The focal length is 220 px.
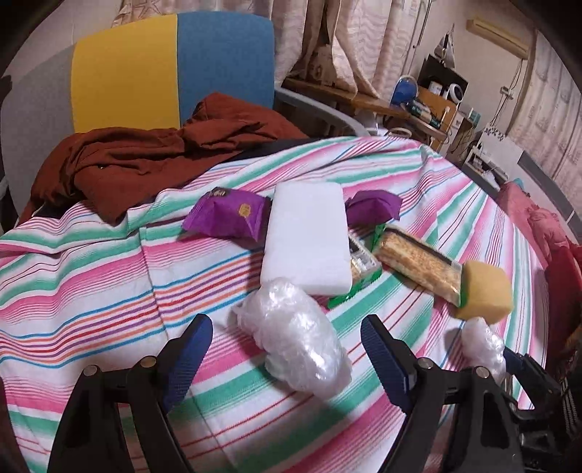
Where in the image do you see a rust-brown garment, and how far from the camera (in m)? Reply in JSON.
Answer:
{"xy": [156, 160], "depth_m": 0.210}

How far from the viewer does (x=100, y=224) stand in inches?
6.07

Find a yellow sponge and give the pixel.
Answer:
(486, 297)

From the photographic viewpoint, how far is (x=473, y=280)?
0.15 m

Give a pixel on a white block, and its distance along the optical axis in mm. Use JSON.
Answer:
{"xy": [307, 237], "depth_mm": 150}

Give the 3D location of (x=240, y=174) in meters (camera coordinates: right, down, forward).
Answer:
(-0.050, -0.088, 0.233)

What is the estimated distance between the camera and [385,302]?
0.16 meters

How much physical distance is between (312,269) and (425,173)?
337 mm

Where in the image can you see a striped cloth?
(91,277)

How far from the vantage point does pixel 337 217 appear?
6.37 inches

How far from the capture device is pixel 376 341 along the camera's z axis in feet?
0.30

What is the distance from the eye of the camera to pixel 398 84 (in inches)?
46.67

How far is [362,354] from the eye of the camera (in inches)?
5.21

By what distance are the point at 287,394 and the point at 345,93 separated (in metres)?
1.04

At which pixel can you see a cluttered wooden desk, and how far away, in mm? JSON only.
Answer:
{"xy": [418, 109], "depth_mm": 1138}

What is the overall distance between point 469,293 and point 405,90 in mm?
1897

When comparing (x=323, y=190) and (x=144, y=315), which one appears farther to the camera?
(x=323, y=190)

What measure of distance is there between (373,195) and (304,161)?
11.1cm

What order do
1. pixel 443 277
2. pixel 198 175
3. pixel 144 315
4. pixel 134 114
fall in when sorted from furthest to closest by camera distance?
pixel 134 114, pixel 198 175, pixel 443 277, pixel 144 315

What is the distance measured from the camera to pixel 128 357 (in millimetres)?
102

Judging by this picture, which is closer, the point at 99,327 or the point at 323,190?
the point at 99,327

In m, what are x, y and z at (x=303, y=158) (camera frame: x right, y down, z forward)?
(0.022, -0.123, 0.270)
